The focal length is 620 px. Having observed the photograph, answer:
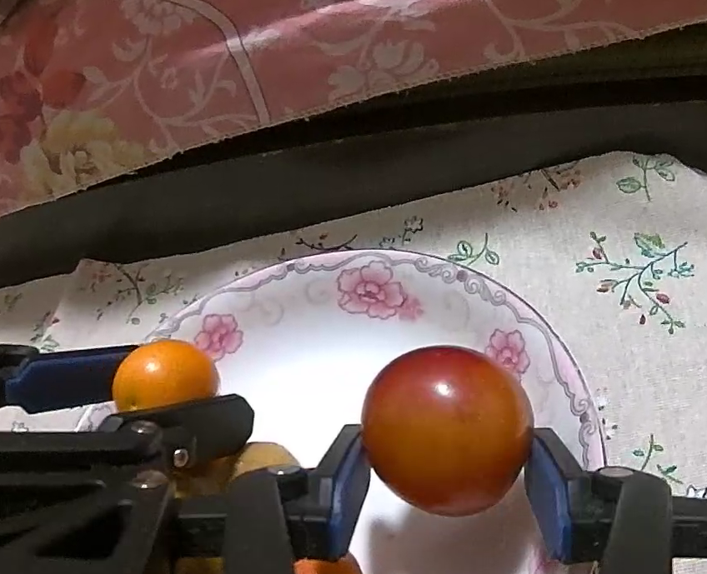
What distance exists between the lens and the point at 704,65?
0.224 meters

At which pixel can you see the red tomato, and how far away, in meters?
(446,441), 0.120 meters

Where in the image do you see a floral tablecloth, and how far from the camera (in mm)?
[688,301], 204 mm

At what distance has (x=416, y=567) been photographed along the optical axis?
0.165 metres

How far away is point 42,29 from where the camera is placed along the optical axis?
0.912 ft

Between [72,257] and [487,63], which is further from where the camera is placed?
[72,257]

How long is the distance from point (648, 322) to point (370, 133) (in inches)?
6.04

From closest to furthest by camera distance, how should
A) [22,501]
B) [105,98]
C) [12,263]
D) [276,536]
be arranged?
[276,536] < [22,501] < [105,98] < [12,263]

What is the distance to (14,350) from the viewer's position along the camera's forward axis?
18.2 cm

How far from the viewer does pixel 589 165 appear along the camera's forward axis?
0.819ft

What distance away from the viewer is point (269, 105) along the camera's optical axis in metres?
0.267

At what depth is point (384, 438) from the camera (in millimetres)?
126

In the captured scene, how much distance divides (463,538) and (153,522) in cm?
11.1

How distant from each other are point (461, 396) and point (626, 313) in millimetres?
118

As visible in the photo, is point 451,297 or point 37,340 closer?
point 451,297

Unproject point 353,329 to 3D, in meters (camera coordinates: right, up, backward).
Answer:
(0.000, -0.016, -0.232)

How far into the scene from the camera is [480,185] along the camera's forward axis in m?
0.277

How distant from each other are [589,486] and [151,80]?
0.848 ft

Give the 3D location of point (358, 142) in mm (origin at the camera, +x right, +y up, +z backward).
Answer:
(2, 64, -271)
